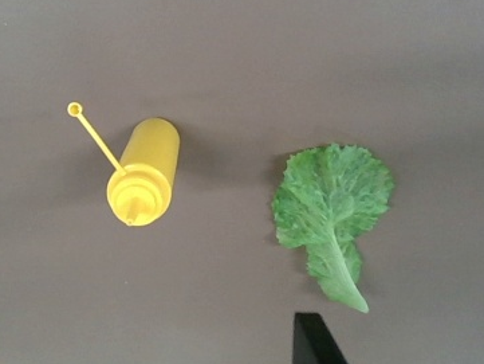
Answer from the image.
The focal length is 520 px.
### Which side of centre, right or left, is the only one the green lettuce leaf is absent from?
left

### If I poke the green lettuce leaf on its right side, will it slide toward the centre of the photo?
yes

